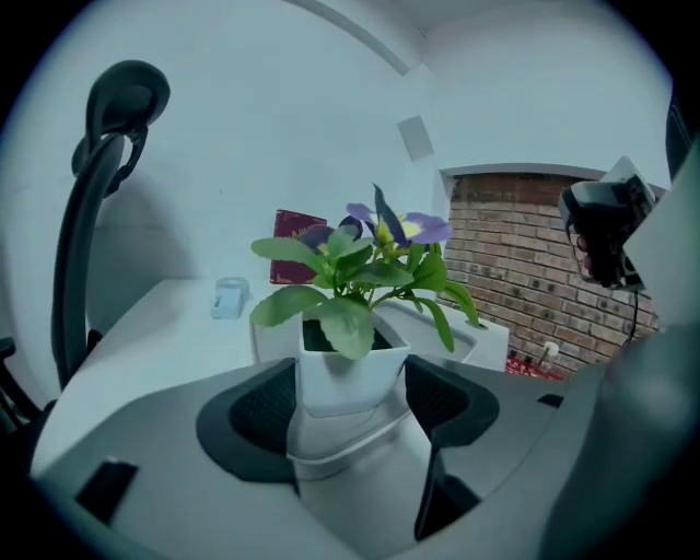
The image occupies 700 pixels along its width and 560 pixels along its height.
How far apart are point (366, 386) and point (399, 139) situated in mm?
1027

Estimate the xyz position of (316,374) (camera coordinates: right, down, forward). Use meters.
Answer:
(-0.017, 0.048, 0.075)

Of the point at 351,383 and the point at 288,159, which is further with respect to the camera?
the point at 288,159

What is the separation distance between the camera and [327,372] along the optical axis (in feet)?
0.246

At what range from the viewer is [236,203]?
38.9 cm

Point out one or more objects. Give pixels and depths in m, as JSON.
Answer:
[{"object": "white square pot", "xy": [350, 373], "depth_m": 0.078}]

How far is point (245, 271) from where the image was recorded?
44.7 centimetres

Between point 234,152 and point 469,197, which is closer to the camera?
point 234,152

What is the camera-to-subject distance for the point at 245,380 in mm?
55

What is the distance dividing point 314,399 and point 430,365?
0.220 ft

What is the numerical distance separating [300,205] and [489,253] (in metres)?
0.885

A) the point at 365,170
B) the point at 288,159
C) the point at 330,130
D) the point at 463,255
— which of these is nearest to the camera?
the point at 288,159

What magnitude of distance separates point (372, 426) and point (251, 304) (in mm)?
304

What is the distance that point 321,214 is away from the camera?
0.556 meters

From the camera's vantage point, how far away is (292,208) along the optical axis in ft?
1.610

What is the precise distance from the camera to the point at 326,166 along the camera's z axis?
0.519 metres

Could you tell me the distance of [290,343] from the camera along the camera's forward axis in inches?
7.53

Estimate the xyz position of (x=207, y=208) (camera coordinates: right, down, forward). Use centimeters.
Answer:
(-38.8, -19.2, 34.2)
